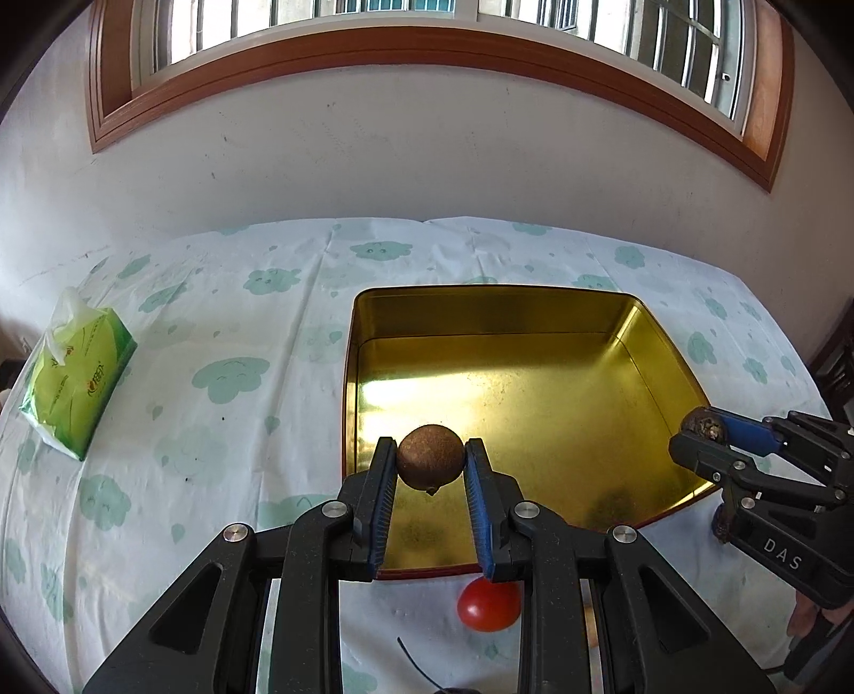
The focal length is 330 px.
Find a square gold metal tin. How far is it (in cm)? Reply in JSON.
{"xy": [630, 342], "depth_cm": 25.3}
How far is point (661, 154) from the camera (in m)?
0.405
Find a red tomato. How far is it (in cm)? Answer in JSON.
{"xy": [490, 606], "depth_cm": 11.5}
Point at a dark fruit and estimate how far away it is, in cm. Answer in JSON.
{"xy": [703, 425], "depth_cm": 12.8}
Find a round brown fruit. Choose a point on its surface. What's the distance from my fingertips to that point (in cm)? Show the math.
Where the fingertips would meet: at (428, 446), depth: about 13.1 cm
Round brown fruit: at (430, 462), depth: about 10.7 cm
Ahead = object depth - fingertip depth = 10.7 - 13.1 = -2.4 cm
Right of the fingertips: about 0.1 cm
Down from the fingertips: about -0.1 cm
Distance = sqrt(ahead^2 + right^2 + down^2) = sqrt((-2.4)^2 + 0.1^2 + (-0.1)^2) = 2.4 cm
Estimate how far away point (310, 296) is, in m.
0.288
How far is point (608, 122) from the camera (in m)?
0.382
